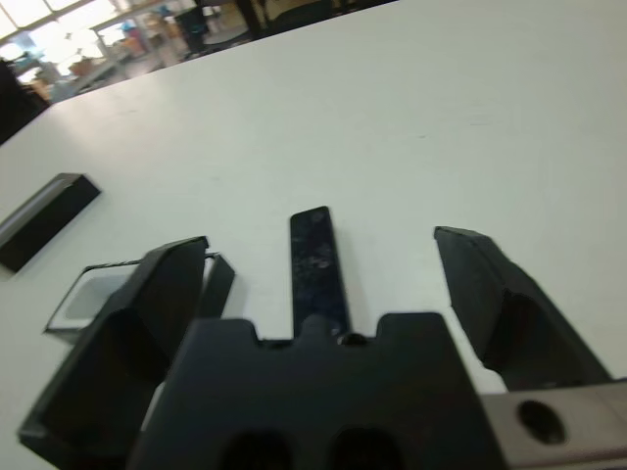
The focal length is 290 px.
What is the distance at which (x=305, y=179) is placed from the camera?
0.751ft

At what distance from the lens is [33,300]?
22.0 cm

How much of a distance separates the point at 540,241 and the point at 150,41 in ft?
15.775

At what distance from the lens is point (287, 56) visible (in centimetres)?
43.7

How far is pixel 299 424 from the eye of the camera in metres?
0.044

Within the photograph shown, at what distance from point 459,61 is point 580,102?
0.126 m

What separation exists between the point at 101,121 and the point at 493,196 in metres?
0.605

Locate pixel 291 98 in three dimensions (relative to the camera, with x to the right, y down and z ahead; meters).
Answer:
(-0.038, -0.178, 0.337)

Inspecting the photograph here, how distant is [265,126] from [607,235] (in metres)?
0.291

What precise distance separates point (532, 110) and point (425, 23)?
0.248 m

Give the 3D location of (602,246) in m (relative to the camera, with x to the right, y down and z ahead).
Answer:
(0.129, -0.002, 0.133)

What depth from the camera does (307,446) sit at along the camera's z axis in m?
0.041

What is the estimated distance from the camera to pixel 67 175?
0.302 metres

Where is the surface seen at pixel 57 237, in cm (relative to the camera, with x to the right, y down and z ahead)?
(-25.4, -1.3, 27.3)

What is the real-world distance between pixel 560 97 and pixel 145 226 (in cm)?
34.1

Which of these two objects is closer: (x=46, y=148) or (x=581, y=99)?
(x=581, y=99)

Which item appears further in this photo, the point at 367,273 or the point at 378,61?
the point at 378,61

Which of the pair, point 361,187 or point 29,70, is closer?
point 361,187

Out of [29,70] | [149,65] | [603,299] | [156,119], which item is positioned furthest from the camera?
[149,65]

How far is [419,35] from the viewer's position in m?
0.352

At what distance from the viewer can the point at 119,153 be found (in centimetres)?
37.3

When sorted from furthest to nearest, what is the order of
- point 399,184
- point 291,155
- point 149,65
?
1. point 149,65
2. point 291,155
3. point 399,184

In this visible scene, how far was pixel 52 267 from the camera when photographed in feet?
0.795
